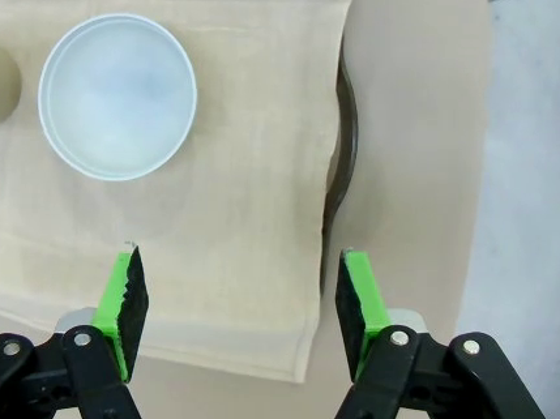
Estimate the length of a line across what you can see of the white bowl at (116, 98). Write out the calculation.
Physical span: about 12.5 cm
Edges: (117, 15), (117, 180)
Span in the image = 180 - 15 = 165 px
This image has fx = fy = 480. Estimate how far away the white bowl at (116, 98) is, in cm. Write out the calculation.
Distance from the camera = focal length * physical span / span in the image = 480 * 12.5 / 165 = 36.4 cm
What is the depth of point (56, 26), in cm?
39.1
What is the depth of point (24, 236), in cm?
40.8
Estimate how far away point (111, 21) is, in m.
0.35
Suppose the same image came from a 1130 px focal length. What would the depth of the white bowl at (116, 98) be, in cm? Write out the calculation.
Distance from the camera = focal length * physical span / span in the image = 1130 * 12.5 / 165 = 85.6 cm
